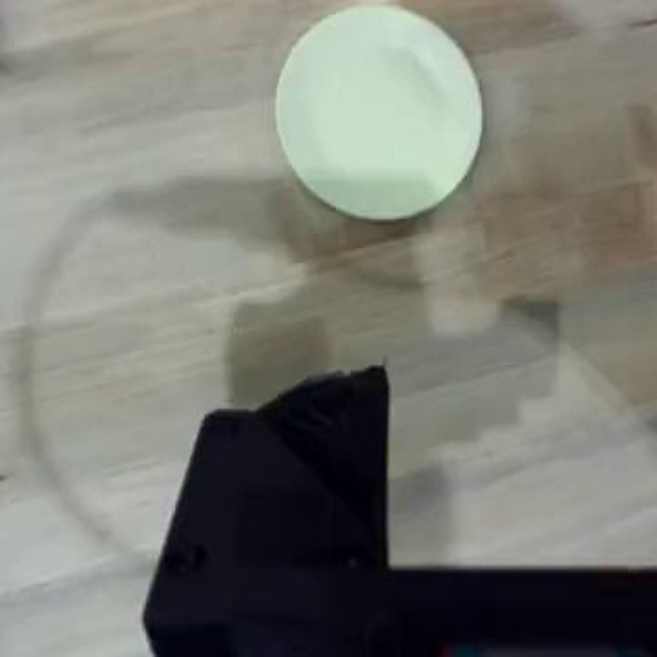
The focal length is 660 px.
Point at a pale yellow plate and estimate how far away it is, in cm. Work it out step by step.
Location: (378, 112)
Edges: (274, 113), (482, 113)
Size in the image = 482 − 274 = 208 px
True size ≈ 11.6 cm
Depth = focal length × true size ÷ size in the image = 660 × 11.6 ÷ 208 = 36.8 cm
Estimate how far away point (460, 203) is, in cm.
38.7
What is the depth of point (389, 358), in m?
0.390
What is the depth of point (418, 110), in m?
0.372
